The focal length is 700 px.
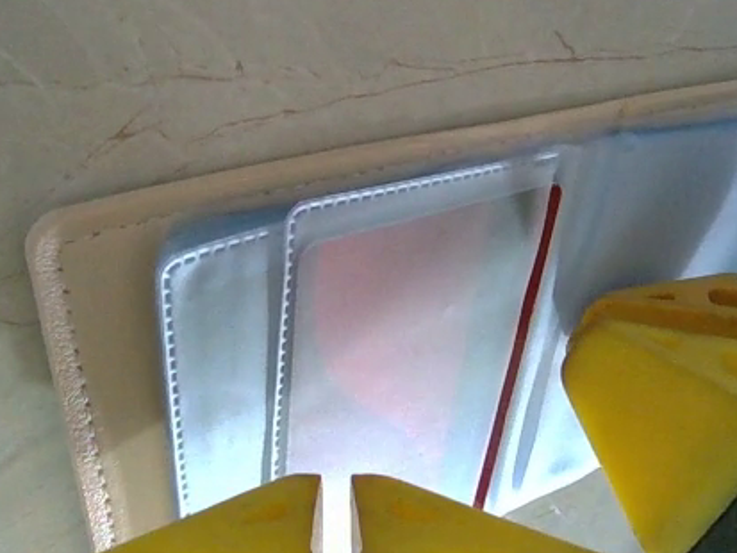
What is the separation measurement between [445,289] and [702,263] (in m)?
0.08

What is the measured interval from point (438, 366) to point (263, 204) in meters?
0.06

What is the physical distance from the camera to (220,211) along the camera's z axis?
0.314 feet

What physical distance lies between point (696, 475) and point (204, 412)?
7.8 centimetres

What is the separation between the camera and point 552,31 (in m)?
0.11

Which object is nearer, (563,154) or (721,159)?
(563,154)

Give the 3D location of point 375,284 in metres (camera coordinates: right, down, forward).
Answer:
(0.001, 0.001, 0.117)

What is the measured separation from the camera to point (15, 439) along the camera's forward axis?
0.315ft

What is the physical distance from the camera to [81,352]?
9.5 centimetres

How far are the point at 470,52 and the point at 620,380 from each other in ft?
0.21

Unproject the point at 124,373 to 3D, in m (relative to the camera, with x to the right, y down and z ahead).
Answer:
(-0.036, 0.014, 0.101)

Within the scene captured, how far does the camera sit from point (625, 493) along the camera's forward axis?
4.88 inches

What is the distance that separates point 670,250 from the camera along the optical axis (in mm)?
158

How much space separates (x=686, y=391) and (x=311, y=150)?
71 mm

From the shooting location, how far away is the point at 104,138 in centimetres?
8.2

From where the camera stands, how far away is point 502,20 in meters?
0.11

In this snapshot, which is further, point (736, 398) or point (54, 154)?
point (736, 398)

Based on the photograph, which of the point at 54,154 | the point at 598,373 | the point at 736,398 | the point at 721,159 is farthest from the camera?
the point at 721,159

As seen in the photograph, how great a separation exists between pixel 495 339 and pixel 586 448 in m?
0.07

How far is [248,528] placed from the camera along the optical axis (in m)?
0.07

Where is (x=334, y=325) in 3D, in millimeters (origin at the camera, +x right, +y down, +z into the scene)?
(-6, 8, 116)

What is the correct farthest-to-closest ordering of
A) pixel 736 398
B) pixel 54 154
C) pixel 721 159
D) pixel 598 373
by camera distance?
pixel 721 159, pixel 598 373, pixel 736 398, pixel 54 154

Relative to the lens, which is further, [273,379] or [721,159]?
[721,159]
